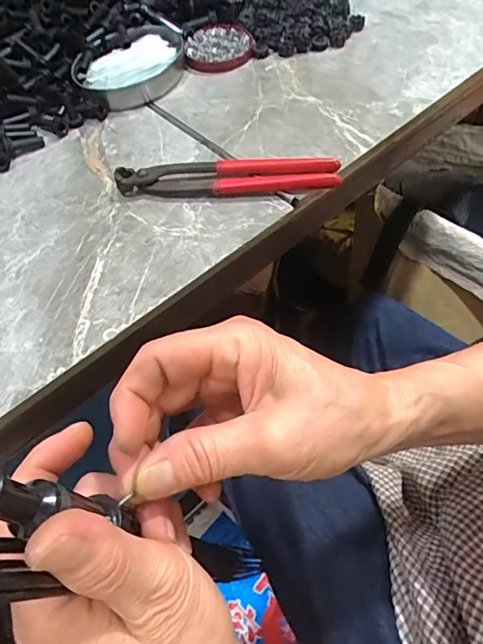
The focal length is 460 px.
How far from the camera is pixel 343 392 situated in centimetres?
19.8

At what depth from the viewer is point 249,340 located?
0.20 metres

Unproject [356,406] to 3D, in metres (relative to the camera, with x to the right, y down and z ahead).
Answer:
(0.050, 0.036, 0.197)

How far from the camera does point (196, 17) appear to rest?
0.57 metres

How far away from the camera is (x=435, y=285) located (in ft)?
2.30

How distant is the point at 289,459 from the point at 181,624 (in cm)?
7.2

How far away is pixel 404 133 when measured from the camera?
0.46 meters

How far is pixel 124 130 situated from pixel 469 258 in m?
0.46

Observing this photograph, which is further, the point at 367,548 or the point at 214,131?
the point at 214,131

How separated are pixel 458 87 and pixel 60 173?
1.367 feet

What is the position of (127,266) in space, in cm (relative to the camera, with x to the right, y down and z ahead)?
(-9.5, -4.6, 37.8)

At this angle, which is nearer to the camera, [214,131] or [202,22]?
[214,131]

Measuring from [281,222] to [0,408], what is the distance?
0.26m

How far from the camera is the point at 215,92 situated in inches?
19.67

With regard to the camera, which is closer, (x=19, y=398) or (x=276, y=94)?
(x=19, y=398)

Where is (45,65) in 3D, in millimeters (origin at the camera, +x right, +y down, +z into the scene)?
(-216, -282, 503)

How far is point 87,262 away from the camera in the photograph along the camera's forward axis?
15.06 inches

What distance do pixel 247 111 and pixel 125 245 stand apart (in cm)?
20.6

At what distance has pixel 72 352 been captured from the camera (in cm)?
33.5

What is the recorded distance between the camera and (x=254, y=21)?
0.55m

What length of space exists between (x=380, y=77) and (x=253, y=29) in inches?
6.75

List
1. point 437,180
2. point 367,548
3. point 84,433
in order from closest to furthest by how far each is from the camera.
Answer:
point 84,433, point 367,548, point 437,180

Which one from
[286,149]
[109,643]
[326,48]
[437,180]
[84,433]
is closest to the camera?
[109,643]
